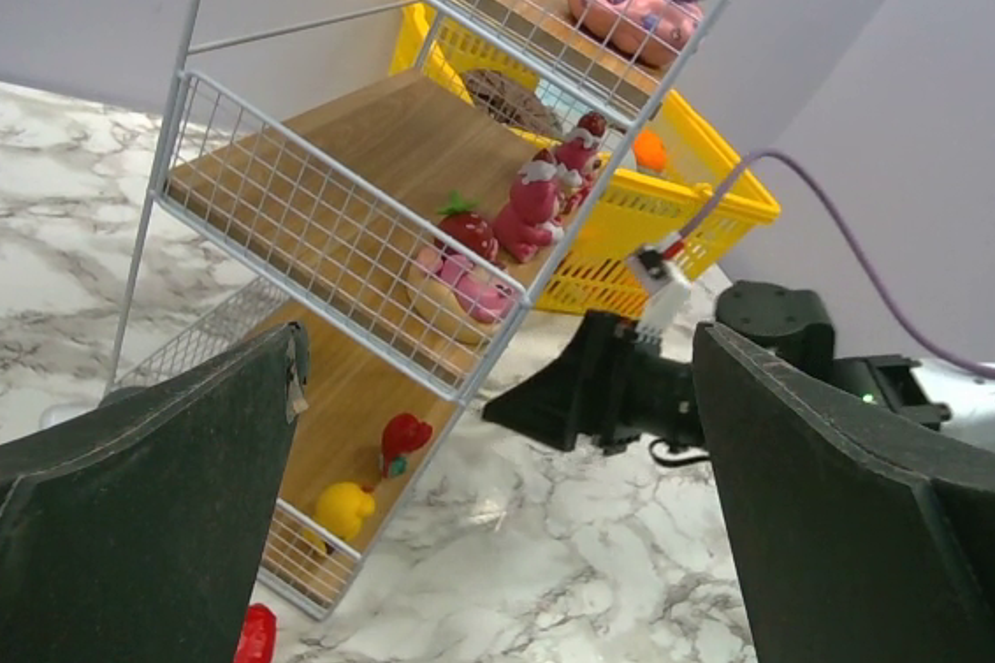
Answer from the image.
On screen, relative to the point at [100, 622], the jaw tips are higher.
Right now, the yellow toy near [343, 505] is 14.5 inches from the gripper tips.
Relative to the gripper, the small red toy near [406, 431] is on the left.
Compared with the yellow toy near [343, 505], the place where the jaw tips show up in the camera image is higher.
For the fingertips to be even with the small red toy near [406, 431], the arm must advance 6.3 inches.
